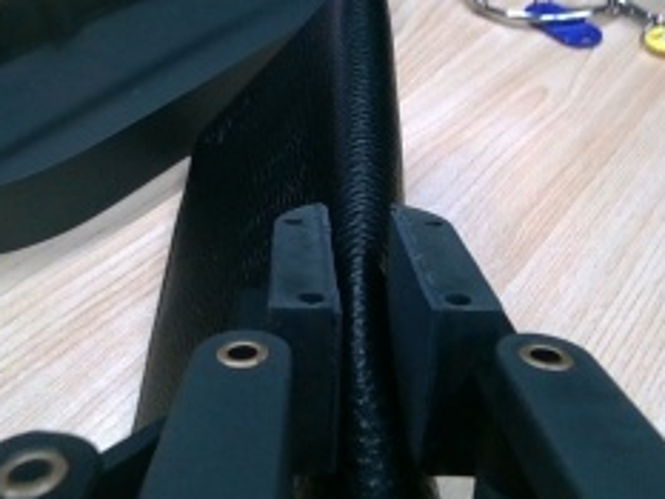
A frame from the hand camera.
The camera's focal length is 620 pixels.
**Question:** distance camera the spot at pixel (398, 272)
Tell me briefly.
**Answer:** The spot at pixel (398, 272) is at a depth of 95 millimeters.

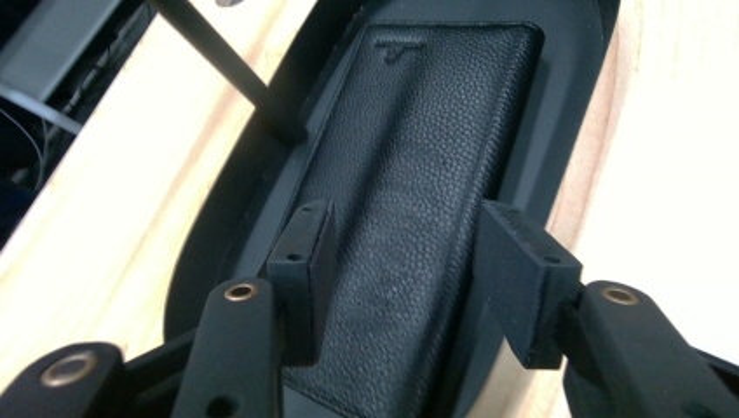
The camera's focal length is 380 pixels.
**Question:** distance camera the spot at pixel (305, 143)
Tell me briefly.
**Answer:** The spot at pixel (305, 143) is at a depth of 223 millimeters.

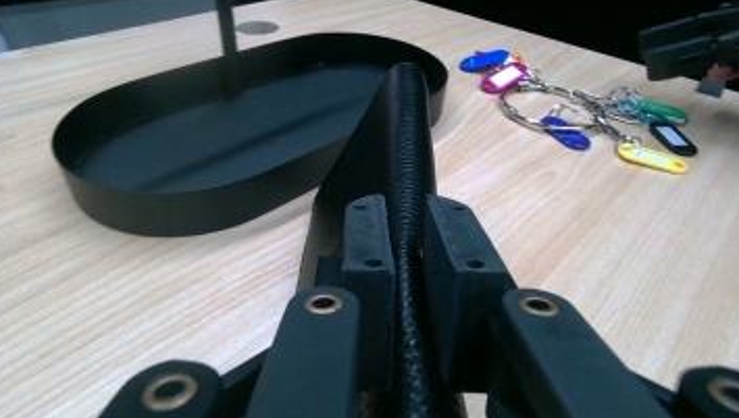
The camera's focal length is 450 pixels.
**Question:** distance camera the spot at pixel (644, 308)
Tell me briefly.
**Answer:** The spot at pixel (644, 308) is at a depth of 226 millimeters.

